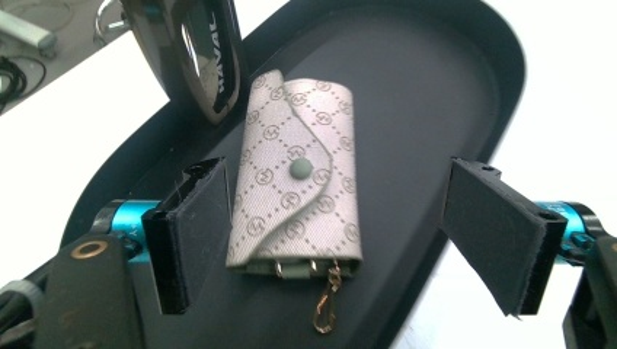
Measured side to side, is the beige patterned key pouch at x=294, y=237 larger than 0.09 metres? No
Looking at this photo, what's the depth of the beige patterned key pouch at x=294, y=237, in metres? The depth is 0.134 metres.
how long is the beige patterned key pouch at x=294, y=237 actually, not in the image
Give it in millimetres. It's about 102 millimetres long.
